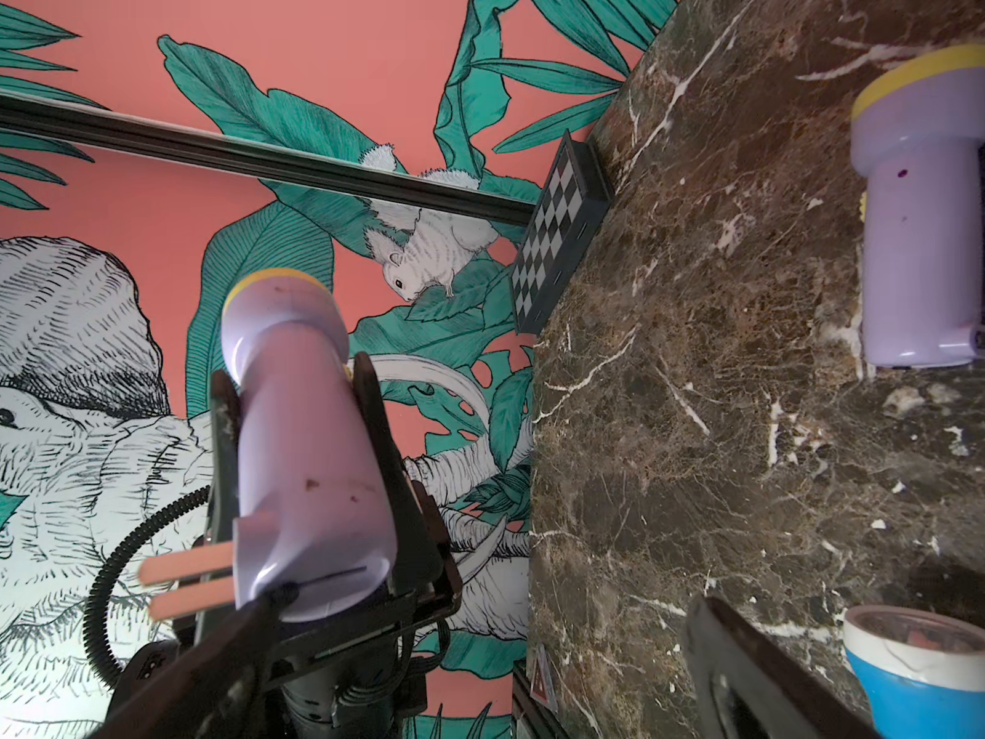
you're the gripper. is the lilac flashlight at (926, 111) less than 0.1 meters from your fingertips? Format: JSON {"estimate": false}
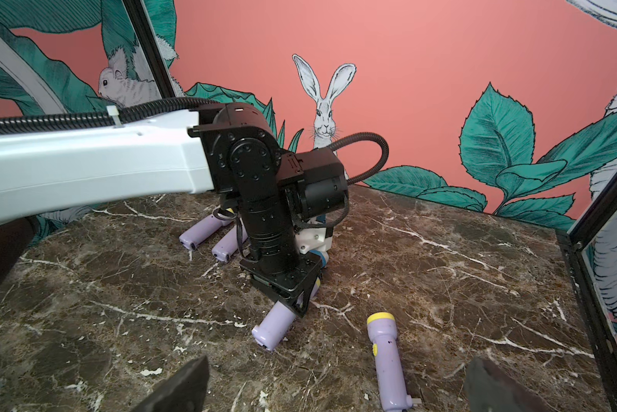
you're the gripper. is the lilac flashlight at (397, 402) less than 0.73 meters from your fingertips? Format: JSON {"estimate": true}
